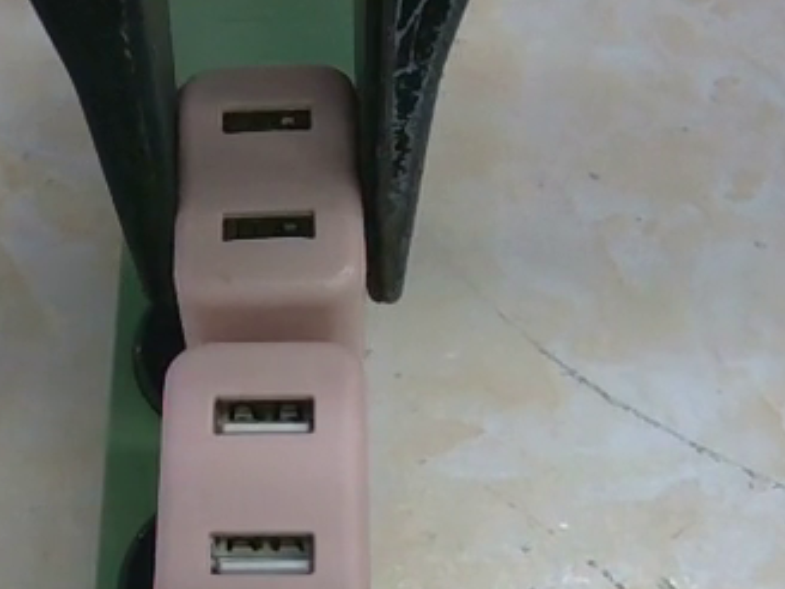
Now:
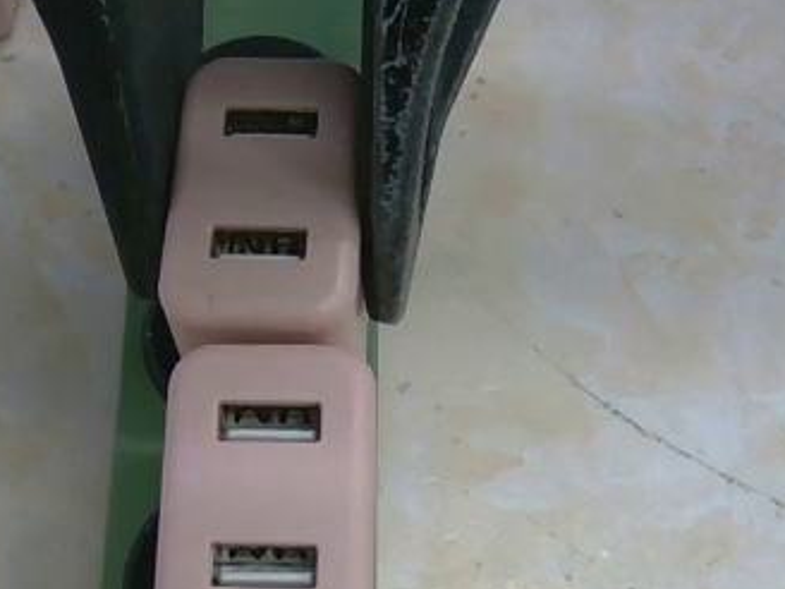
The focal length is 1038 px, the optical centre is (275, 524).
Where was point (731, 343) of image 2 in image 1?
[707, 308]
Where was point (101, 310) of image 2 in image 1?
[60, 278]
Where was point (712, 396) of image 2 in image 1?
[685, 362]
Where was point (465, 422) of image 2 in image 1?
[425, 390]
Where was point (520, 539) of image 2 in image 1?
[477, 510]
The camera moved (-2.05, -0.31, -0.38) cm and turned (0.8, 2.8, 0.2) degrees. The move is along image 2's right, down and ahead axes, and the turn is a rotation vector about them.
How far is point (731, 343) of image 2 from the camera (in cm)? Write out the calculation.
In image 1: (707, 308)
Lens distortion: small
Corrected for the turn = (707, 308) rotated by (-0.8, -2.8, -0.2) degrees = (647, 326)
Parallax in x = 647 - 731 = -84 px
Pixels from centre = 647 - 275 = 372 px
Depth = (focal length × move right - pixels from centre × move ahead) / parallax = (1038 × (-2.05) - 372 × (-0.38)) / (-84) = (-2127.9 - (-141.36)) / (-84) = -1986.54 / (-84) = 23.6 cm
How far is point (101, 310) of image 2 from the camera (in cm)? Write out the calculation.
In image 1: (60, 278)
Lens distortion: small
Corrected for the turn = (60, 278) rotated by (-0.8, -2.8, -0.2) degrees = (6, 291)
Parallax in x = 6 - 101 = -95 px
Pixels from centre = 6 - 275 = -269 px
Depth = (focal length × move right - pixels from centre × move ahead) / parallax = (1038 × (-2.05) - (-269) × (-0.38)) / (-95) = (-2127.9 - 102.22) / (-95) = -2230.12 / (-95) = 23.5 cm
